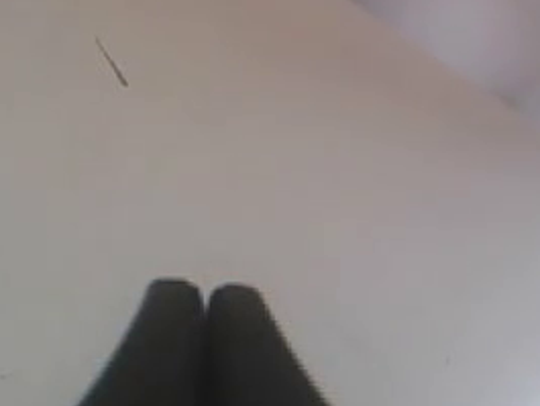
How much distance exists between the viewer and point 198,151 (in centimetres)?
46.3

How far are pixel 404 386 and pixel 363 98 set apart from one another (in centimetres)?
21.7

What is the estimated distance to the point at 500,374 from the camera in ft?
1.522

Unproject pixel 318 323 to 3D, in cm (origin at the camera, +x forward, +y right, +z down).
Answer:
(42.0, 2.0, 4.8)

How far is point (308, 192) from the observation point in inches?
19.17

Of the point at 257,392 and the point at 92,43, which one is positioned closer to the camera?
the point at 257,392

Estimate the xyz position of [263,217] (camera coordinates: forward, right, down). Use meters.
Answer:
(0.453, -0.003, 0.006)

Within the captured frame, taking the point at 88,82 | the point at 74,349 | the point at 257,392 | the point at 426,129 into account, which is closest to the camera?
the point at 257,392

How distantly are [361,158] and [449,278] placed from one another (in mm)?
81

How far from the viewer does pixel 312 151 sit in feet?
1.695

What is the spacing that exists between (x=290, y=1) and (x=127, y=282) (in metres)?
0.317

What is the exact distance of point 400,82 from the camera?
636 mm

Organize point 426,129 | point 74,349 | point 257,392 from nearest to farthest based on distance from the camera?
point 257,392, point 74,349, point 426,129

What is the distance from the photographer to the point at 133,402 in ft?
0.292

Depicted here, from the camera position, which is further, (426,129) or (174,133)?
(426,129)

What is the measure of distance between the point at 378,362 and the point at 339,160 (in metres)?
0.134

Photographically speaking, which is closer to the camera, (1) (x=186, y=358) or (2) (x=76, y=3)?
(1) (x=186, y=358)

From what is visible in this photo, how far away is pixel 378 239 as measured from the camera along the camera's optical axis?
489 mm

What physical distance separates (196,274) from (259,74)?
0.177 m

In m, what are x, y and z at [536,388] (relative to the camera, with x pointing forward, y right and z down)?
(0.471, 0.118, 0.081)

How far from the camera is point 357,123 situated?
56.5 centimetres

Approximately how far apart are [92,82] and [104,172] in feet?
0.202

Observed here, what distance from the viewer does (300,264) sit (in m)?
0.442
